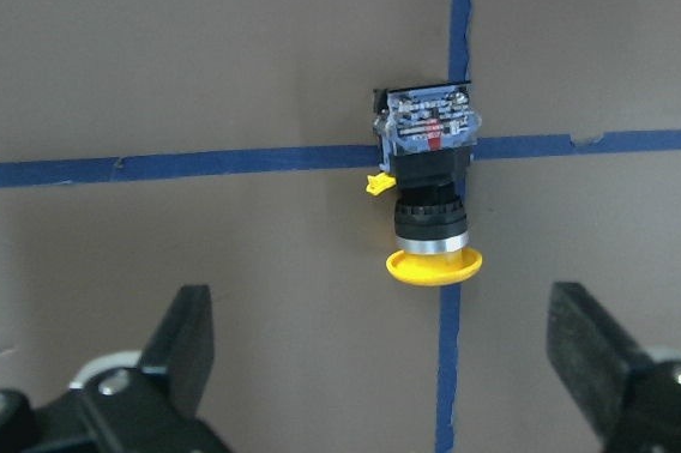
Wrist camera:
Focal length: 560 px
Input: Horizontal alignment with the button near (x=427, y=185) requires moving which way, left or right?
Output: right
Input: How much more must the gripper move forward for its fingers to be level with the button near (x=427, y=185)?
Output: about 0.060 m
